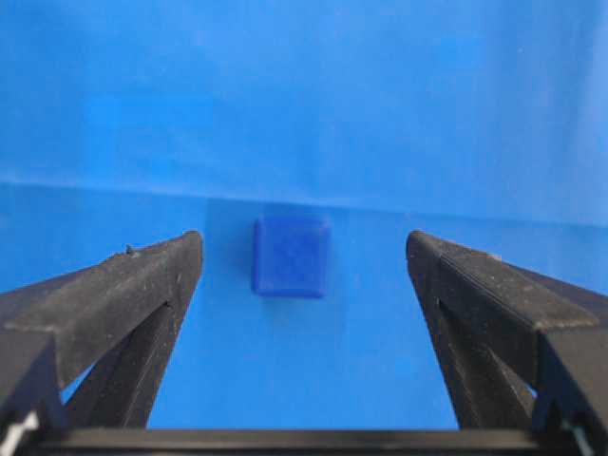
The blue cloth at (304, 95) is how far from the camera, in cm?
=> Looks like 33.8 cm.
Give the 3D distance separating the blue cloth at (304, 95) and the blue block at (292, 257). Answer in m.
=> Just about 0.096 m.
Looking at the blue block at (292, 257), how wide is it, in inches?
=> Probably around 1.4 in.
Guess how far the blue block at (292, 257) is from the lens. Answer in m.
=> Its depth is about 0.303 m.
